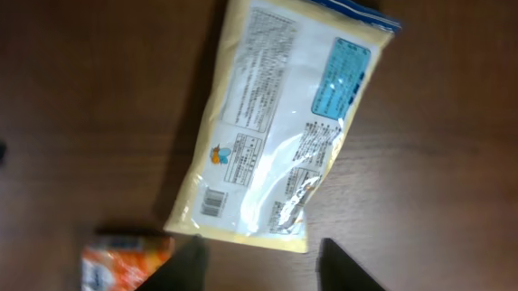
the printed barcode at 213,200 side-to-side offset from the fingertips (mm; use signs: + is right): -40
the packet at 304,40 side-to-side offset from the fingertips (mm; positive means right): 31
the packet at 304,40 along-axis distance ahead of gripper (mm): 156
end effector to the printed barcode at 213,200 axial (mm): 132
